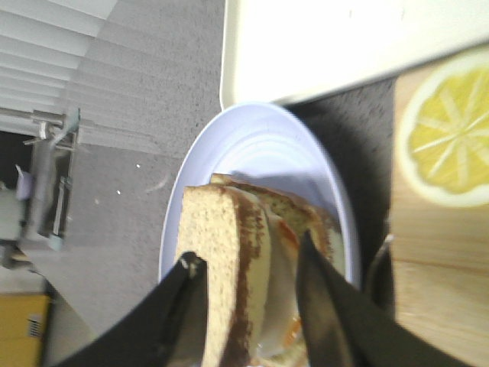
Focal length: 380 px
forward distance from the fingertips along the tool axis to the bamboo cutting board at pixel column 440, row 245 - 3.7 cm.
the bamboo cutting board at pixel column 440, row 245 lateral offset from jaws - 7.7 cm to the right.
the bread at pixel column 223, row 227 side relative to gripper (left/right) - Left.
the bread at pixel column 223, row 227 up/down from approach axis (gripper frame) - 2.3 cm down.
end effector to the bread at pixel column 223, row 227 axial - 7.4 cm.
